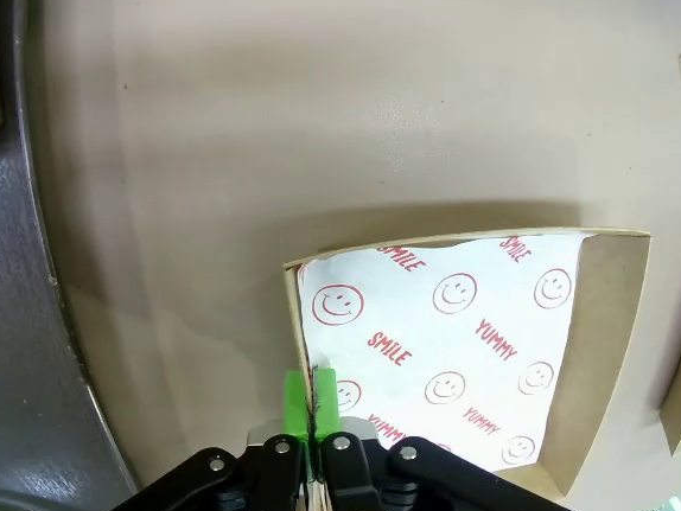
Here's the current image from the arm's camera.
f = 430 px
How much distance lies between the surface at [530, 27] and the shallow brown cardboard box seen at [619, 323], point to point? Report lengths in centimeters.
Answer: 11.8 centimeters
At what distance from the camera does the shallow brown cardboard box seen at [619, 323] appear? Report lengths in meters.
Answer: 0.145 meters
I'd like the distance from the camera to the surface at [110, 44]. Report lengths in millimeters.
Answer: 119 millimeters
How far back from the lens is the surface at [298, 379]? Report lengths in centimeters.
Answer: 13.4 centimeters
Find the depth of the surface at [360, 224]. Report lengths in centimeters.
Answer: 15.1 centimeters
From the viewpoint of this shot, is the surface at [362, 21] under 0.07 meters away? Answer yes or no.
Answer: no
